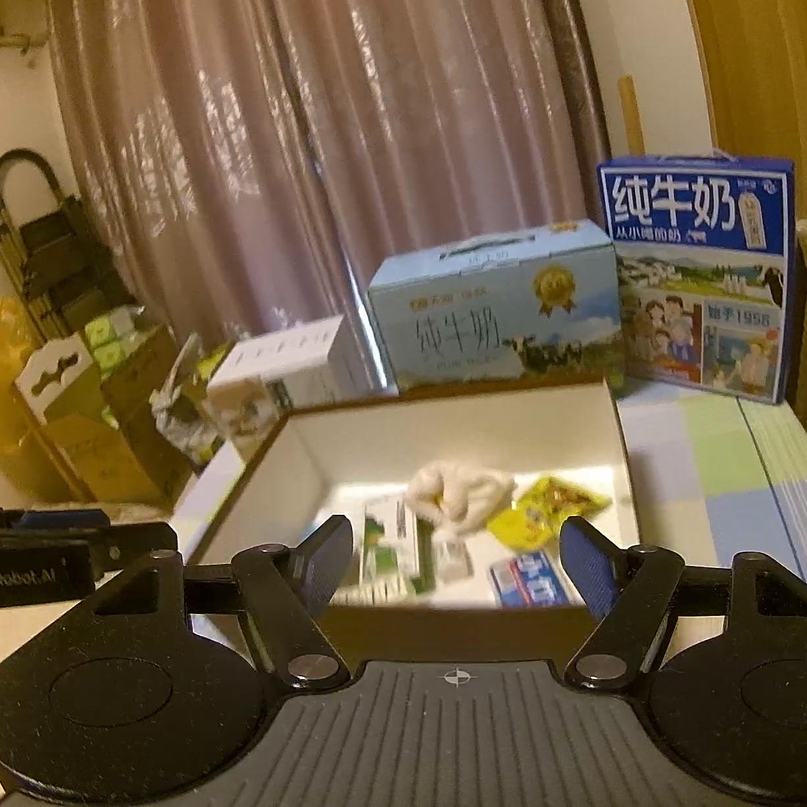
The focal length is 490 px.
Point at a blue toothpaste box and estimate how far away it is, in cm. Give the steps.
Position in the image: (531, 581)
Edges: (494, 589), (558, 577)
Apparent size = √((558 − 494)² + (589 − 577)²) = 65 px
Real size ≈ 5.1 cm
Depth = focal length × real size / apparent size = 490 × 5.1 / 65 = 38.4 cm
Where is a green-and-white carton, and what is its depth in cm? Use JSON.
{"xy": [387, 544], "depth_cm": 44.1}
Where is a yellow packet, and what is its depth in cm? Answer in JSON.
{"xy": [542, 507], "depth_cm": 45.4}
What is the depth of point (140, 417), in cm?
108.8
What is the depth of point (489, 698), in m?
0.052
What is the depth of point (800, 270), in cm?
50.5
